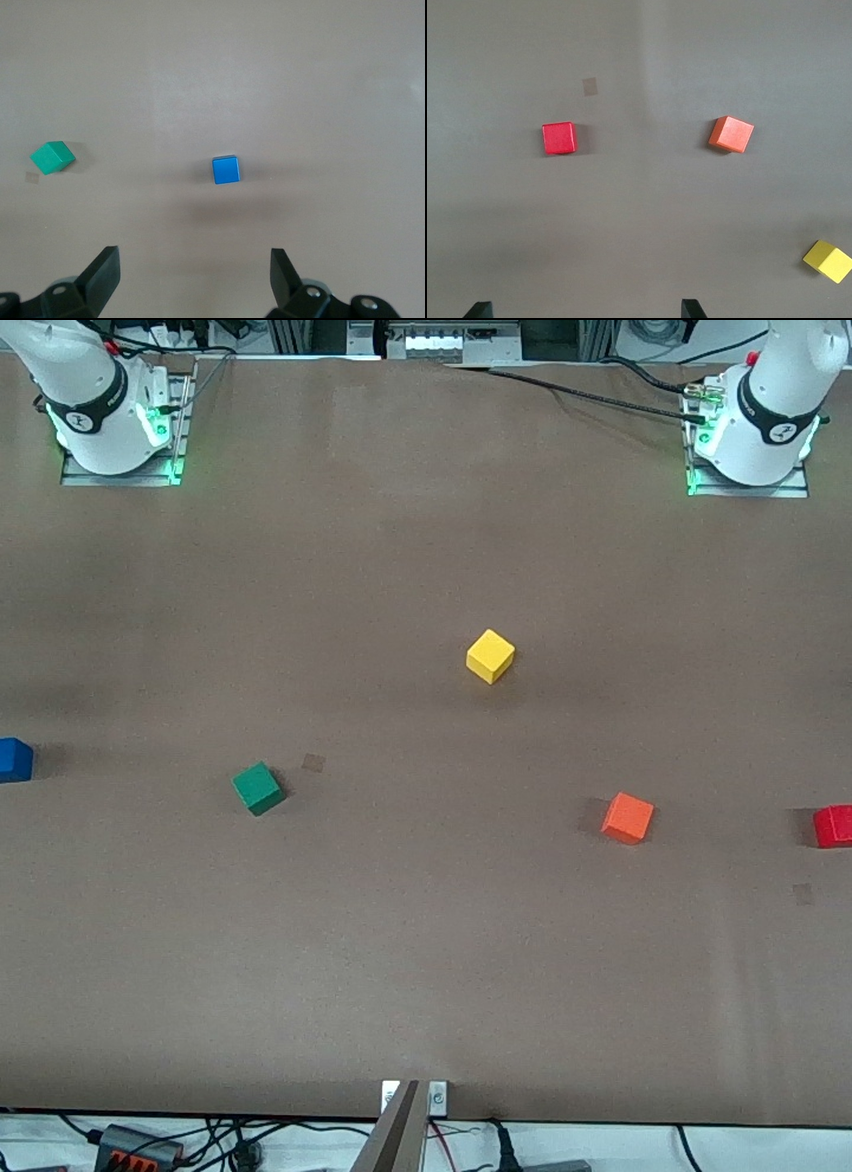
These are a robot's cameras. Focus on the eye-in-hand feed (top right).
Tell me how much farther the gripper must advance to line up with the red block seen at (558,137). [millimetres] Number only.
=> 373
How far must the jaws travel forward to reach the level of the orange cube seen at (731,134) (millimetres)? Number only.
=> 374
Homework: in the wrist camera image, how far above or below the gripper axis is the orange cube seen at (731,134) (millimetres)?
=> up 117
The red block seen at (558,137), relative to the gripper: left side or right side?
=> left
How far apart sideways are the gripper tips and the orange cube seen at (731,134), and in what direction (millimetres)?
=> right 212
